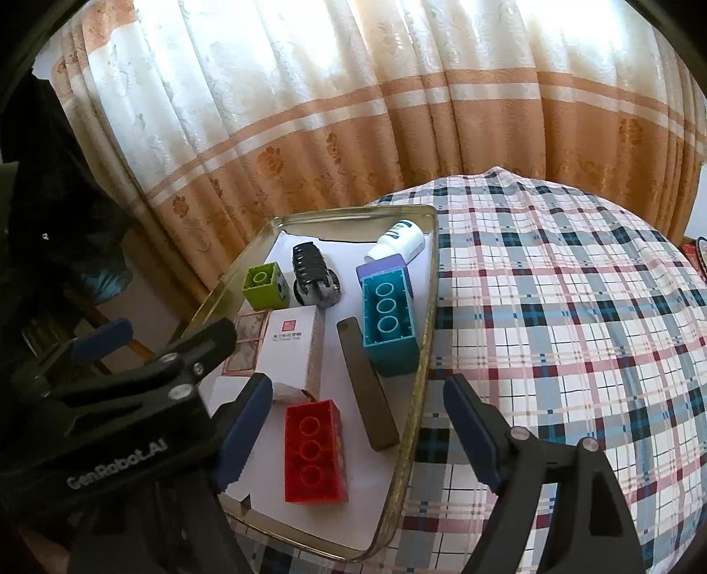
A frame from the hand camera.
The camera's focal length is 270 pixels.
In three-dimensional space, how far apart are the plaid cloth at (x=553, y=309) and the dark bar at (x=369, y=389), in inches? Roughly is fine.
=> Looks like 7 inches.
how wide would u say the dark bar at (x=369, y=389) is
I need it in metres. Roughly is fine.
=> Somewhere near 0.02 metres.
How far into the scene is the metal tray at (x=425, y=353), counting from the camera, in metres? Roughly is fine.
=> That's 0.15 metres.
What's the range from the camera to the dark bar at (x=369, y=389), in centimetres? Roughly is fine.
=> About 16 centimetres.
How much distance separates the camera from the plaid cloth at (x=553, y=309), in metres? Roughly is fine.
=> Roughly 0.19 metres.
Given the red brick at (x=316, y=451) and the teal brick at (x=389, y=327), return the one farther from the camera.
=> I think the teal brick.
